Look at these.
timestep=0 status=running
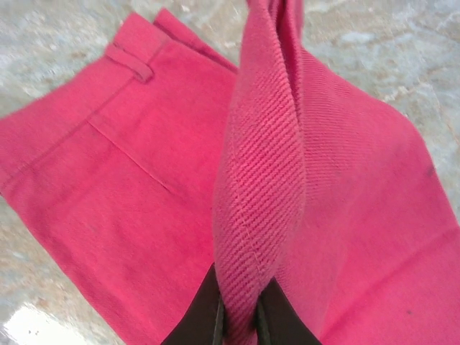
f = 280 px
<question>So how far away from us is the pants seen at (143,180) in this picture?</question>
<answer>9.0 inches</answer>
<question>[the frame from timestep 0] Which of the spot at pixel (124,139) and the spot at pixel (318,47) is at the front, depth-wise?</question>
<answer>The spot at pixel (124,139)</answer>
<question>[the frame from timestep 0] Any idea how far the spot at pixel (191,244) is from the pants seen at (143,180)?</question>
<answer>2.6 inches</answer>
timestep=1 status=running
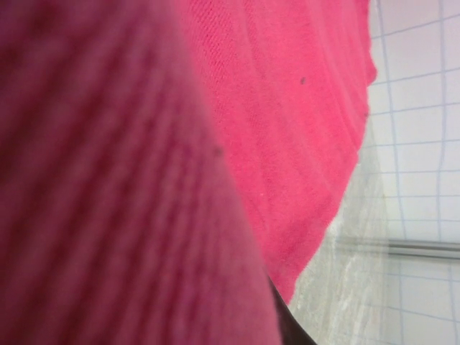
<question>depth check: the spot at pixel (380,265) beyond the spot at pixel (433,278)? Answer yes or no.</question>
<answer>No</answer>
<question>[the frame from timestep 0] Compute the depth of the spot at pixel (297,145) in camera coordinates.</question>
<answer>3.4 inches</answer>
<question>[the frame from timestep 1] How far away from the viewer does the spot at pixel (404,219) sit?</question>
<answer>26.2 inches</answer>
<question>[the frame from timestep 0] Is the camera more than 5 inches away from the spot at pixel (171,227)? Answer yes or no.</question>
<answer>Yes</answer>
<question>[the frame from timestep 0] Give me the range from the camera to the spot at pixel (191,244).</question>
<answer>9.0 inches</answer>
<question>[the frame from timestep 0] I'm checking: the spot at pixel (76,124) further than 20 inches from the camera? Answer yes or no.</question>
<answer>No</answer>
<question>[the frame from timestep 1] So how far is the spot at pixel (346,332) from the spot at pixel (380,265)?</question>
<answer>11.8 inches</answer>
